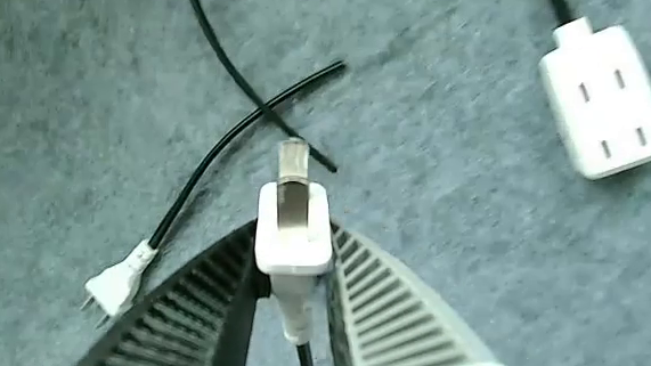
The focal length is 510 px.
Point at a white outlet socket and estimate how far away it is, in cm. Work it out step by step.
Pixel: (607, 113)
Edge pixels: (572, 21), (628, 168)
Apparent size = √((628 - 572)² + (168 - 21)²) = 157 px
Physical size ≈ 5.7 cm
Distance = focal length · physical size / apparent size = 510 · 5.7 / 157 = 18.5 cm
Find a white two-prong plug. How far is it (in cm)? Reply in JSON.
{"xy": [293, 225], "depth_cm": 11.9}
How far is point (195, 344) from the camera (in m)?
0.088
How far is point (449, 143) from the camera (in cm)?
21.7
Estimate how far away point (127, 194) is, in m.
0.257
